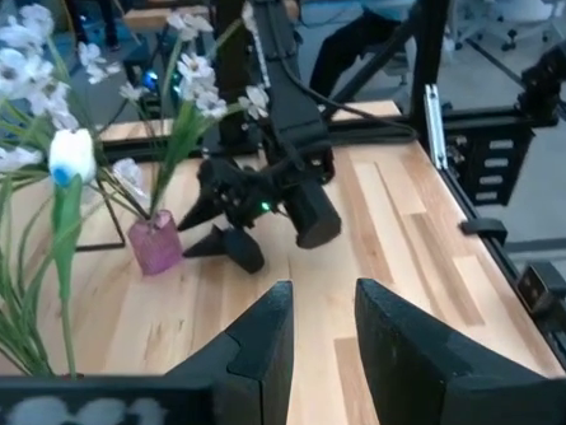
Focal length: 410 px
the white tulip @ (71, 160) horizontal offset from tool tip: left by 184 mm
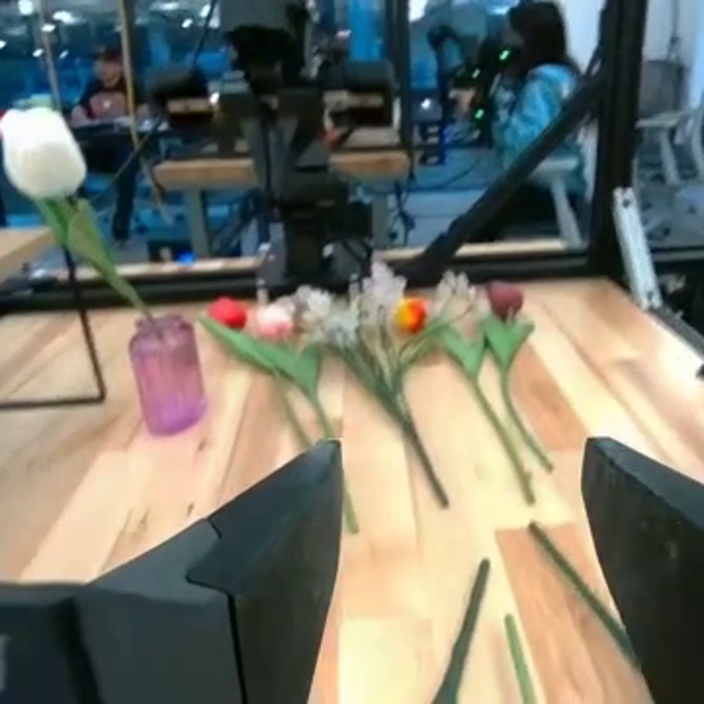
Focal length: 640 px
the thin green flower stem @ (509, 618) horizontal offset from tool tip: right by 37 mm
